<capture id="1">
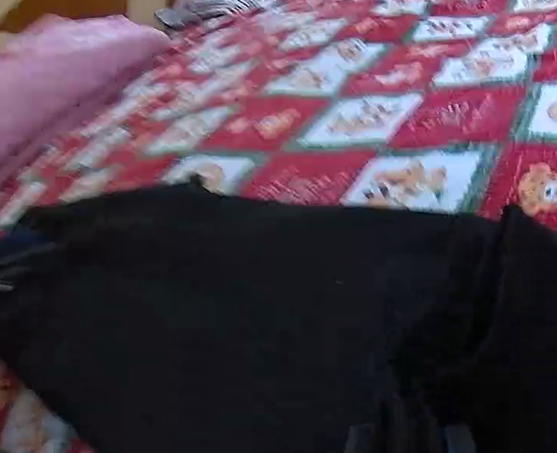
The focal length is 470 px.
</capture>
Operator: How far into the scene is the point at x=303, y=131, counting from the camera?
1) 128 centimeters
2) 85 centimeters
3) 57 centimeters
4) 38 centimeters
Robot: 4)
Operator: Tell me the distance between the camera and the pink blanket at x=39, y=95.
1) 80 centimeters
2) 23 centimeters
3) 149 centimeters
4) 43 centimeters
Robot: 1)
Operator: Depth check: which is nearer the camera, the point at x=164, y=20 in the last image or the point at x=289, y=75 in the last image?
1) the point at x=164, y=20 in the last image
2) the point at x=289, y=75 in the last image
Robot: 2)
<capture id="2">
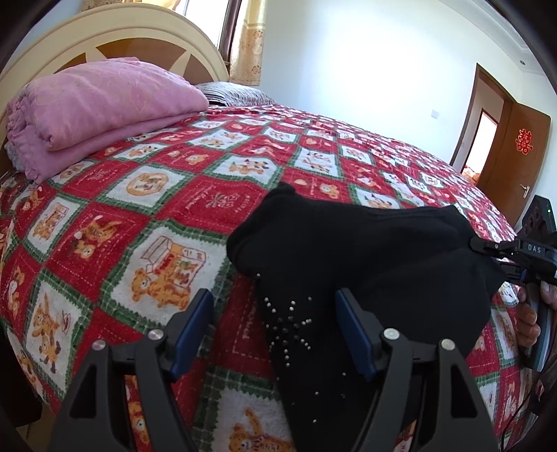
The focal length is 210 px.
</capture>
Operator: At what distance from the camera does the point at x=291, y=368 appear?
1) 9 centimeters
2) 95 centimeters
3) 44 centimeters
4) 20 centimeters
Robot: 1)
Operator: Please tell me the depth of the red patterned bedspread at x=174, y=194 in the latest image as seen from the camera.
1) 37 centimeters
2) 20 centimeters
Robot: 2)
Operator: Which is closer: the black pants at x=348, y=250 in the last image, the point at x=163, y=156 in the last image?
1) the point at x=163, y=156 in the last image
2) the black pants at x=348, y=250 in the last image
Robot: 2)
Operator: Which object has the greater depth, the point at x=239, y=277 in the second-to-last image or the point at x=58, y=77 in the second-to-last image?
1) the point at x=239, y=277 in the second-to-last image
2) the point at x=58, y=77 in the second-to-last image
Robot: 2)
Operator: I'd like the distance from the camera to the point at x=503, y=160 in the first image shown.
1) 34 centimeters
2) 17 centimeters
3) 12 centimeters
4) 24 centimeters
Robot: 4)
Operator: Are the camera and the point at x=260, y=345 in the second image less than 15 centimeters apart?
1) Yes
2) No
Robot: 1)
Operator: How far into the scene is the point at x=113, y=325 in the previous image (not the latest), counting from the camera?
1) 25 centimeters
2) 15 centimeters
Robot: 1)
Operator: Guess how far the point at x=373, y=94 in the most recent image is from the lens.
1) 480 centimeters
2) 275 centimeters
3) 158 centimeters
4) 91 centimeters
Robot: 3)
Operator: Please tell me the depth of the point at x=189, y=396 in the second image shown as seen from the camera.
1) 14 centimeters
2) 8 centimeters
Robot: 2)
